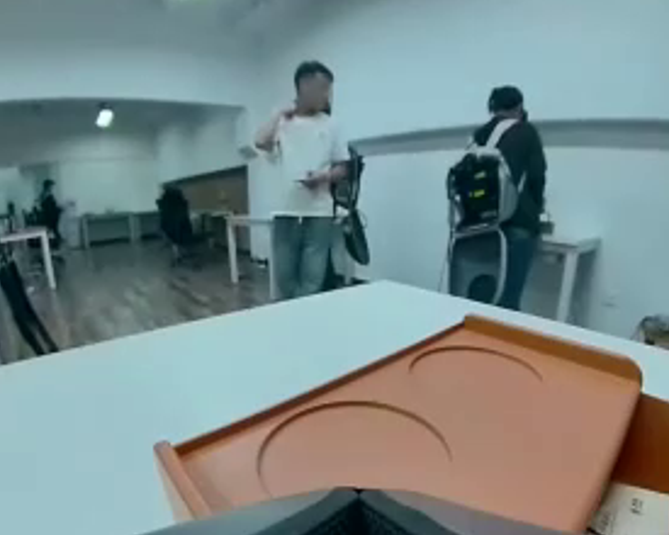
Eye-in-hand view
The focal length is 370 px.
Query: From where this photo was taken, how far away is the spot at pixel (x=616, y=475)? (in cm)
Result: The depth of the spot at pixel (x=616, y=475) is 18.4 cm.
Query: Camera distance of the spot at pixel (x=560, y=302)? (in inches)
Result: The spot at pixel (x=560, y=302) sits 70.0 in from the camera.
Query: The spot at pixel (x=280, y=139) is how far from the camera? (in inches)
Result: Measured from the camera, the spot at pixel (x=280, y=139) is 77.0 in away.
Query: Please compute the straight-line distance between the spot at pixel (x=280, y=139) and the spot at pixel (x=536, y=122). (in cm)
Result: The estimated distance from the spot at pixel (x=536, y=122) to the spot at pixel (x=280, y=139) is 165.7 cm.
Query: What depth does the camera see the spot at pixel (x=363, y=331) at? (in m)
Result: Looking through the camera, the spot at pixel (x=363, y=331) is about 0.484 m away.
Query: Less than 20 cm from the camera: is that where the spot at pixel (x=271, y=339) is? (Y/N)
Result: N
